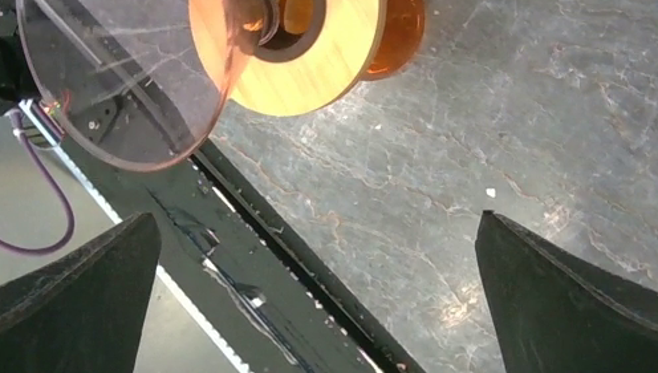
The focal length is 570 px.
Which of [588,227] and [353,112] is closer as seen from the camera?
[588,227]

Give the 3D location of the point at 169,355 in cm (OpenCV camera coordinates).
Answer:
(-16.9, 17.8, 61.1)

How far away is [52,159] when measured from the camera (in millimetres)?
624

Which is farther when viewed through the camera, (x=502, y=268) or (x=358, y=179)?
(x=358, y=179)

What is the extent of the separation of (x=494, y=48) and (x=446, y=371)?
10.20 inches

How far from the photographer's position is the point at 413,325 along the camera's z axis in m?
0.48

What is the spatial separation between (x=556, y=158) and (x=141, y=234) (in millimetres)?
331

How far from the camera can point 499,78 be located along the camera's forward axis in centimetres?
39.9

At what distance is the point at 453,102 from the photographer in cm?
41.8

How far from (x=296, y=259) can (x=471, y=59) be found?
0.763 ft

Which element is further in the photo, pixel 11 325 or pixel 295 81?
pixel 295 81

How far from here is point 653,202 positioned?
37.6 cm

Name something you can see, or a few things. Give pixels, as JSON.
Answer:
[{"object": "ring", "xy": [348, 11]}]

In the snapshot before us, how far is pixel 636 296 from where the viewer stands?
92 mm

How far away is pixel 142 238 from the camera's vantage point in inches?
5.42

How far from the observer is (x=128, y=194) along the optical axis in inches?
22.88

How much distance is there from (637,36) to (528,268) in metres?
0.31

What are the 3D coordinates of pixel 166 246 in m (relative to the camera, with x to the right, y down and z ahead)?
(-0.162, 0.059, 0.573)
